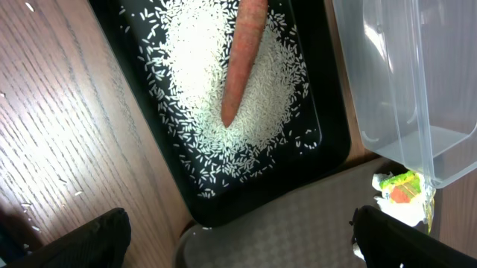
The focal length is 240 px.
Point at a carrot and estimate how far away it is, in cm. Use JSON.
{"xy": [250, 21], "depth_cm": 21.5}
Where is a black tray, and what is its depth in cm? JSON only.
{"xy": [300, 168], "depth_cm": 29.3}
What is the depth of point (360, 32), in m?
0.251
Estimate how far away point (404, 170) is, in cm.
34.9
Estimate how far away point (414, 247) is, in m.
0.064
